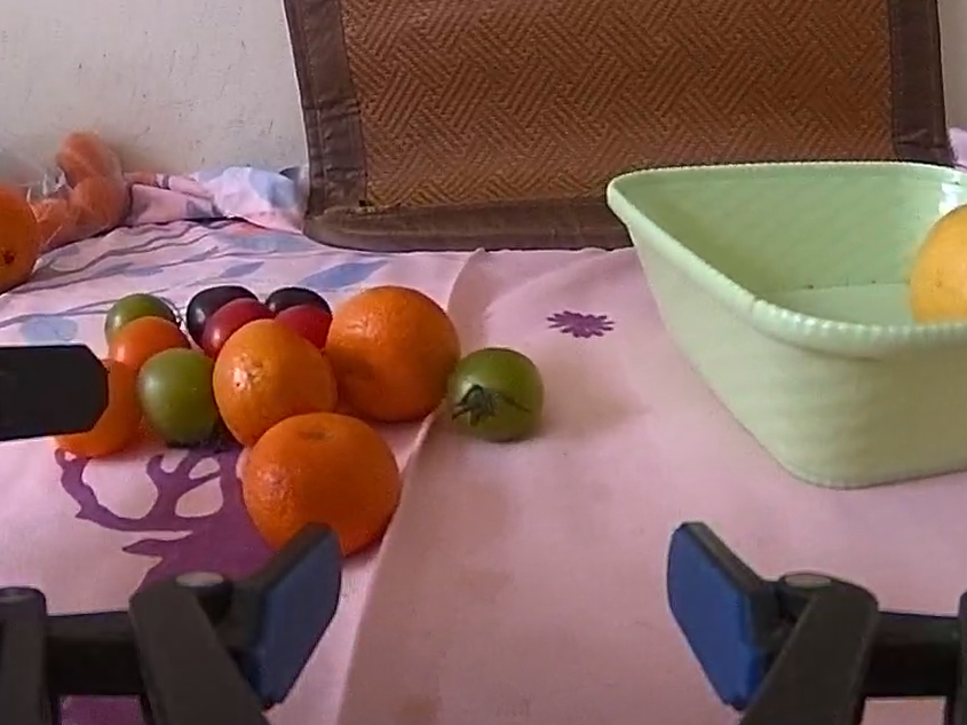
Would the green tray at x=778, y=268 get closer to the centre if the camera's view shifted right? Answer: yes
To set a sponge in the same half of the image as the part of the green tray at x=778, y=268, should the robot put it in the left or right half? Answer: right
